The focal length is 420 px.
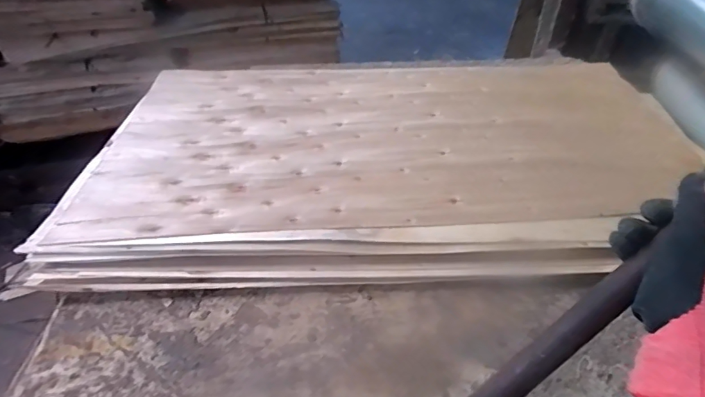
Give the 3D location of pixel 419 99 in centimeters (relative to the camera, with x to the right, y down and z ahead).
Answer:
(16.7, -23.9, 101.1)

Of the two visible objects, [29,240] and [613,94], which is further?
[613,94]

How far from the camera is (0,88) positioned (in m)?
1.60

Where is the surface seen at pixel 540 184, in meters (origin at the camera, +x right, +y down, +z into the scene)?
(0.373, -0.029, 0.795)

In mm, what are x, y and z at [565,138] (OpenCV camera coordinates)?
(475, -134, 888)

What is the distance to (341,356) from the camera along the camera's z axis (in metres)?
0.63

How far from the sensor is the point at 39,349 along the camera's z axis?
0.66 metres

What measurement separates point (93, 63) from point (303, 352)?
1525 millimetres

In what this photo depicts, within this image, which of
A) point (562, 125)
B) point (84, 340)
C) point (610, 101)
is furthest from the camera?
point (610, 101)

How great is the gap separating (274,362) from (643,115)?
3.446 feet

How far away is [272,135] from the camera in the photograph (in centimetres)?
95.2

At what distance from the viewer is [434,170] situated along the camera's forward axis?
829 millimetres

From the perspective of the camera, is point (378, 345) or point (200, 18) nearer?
point (378, 345)

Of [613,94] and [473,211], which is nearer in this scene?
[473,211]

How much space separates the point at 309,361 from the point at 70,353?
0.34 meters

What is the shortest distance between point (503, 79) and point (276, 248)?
0.78 meters

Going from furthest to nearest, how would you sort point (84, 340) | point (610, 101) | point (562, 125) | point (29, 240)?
point (610, 101)
point (562, 125)
point (29, 240)
point (84, 340)

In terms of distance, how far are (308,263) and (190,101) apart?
0.57 meters

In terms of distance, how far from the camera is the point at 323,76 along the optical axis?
1.15 metres

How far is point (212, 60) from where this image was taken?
6.114 feet

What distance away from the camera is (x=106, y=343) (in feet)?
2.17

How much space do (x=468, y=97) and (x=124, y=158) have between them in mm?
769

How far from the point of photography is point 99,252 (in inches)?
29.14
